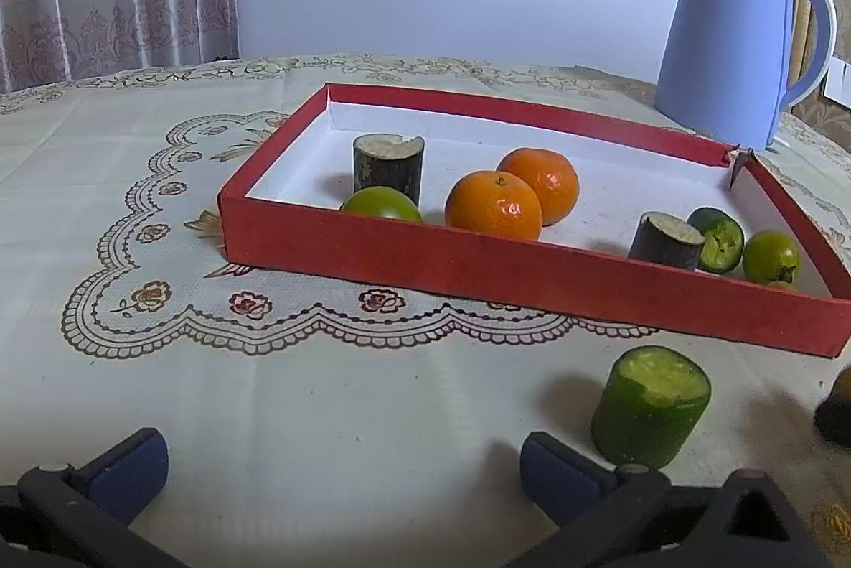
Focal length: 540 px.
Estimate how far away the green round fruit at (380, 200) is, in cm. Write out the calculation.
Actual size: about 2.8 cm
Endpoints: (349, 197), (416, 205)
Size in pixels = sqrt((416 - 349)^2 + (205 - 197)^2) = 67 px
Distance = focal length * actual size / size in pixels = 540 * 2.8 / 67 = 22.6 cm
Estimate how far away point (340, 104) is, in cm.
35.5
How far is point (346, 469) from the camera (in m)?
0.151
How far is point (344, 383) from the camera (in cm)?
18.0
